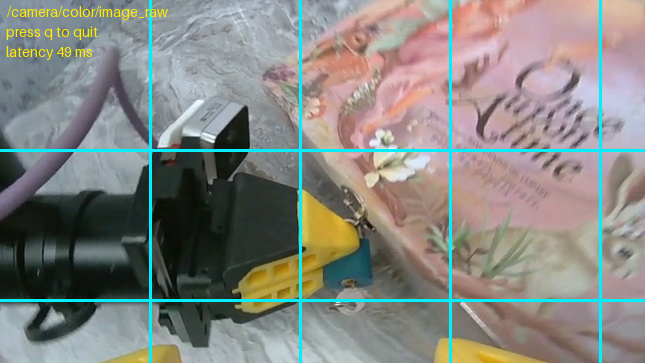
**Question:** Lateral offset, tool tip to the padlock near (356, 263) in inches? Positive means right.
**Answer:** 1.1

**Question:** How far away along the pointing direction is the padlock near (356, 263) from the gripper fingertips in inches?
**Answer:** 4.5

